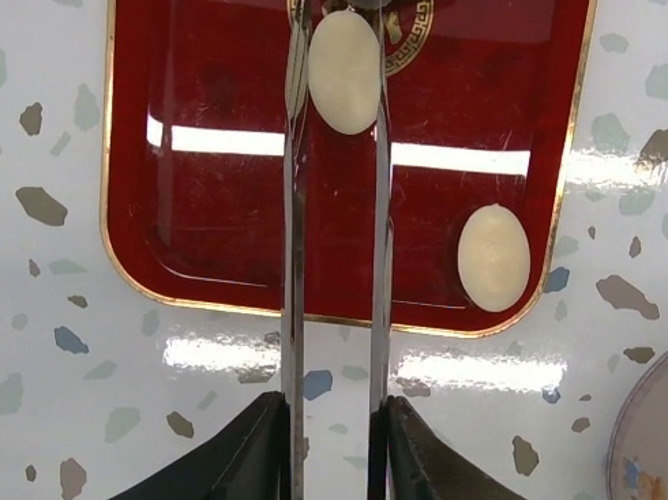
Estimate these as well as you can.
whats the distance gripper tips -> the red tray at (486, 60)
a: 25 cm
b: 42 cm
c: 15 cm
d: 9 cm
c
